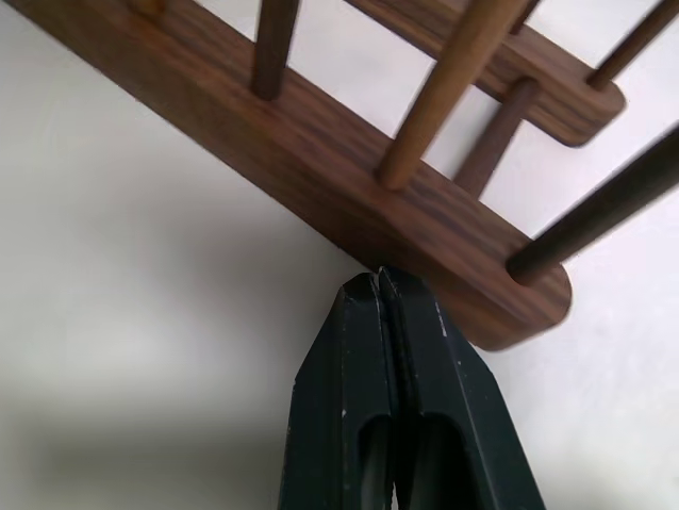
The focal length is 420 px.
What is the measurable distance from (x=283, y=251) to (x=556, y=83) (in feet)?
0.41

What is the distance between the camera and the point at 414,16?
162 millimetres

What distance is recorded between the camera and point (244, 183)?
0.11 meters

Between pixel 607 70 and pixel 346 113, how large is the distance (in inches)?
4.39

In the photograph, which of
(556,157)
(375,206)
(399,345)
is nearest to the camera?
(399,345)

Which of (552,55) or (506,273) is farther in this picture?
(552,55)

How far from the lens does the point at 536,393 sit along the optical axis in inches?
4.00

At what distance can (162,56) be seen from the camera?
100mm

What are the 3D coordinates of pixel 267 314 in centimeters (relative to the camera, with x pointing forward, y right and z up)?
(9.5, -1.6, -1.3)

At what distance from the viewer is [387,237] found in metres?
0.10

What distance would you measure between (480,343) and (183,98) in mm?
94

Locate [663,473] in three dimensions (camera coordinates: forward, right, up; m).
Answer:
(0.101, 0.078, -0.052)

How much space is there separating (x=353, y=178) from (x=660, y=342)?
3.96 inches

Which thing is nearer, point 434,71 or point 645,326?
point 434,71

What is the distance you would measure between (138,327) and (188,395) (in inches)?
0.72

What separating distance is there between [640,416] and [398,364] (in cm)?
8.3

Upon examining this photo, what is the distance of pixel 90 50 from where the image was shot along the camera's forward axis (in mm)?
112

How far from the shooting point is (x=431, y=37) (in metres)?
0.16

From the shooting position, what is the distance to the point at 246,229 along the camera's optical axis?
0.339 ft

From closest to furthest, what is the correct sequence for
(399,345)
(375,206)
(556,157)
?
(399,345), (375,206), (556,157)

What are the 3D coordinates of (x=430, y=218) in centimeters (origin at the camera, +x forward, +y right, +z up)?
(9.6, 2.1, 0.8)

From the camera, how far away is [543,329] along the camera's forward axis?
0.09 meters

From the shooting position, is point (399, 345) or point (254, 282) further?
point (254, 282)
